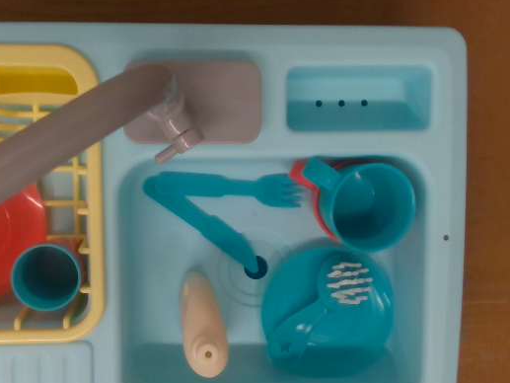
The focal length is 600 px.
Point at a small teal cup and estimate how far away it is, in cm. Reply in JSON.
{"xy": [366, 205], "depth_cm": 43.1}
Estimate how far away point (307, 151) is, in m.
0.387
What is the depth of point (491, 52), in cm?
48.8
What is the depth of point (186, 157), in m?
0.385
